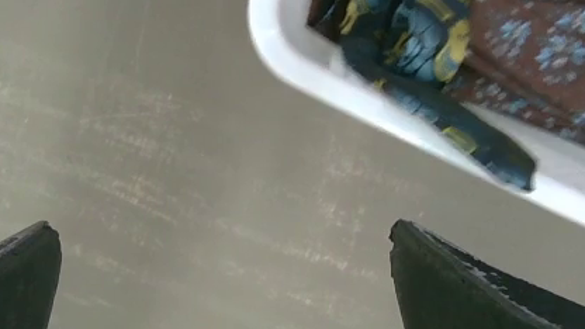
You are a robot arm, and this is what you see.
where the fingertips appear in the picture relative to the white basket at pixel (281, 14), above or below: Below.
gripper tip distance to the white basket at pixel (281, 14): 147 mm.
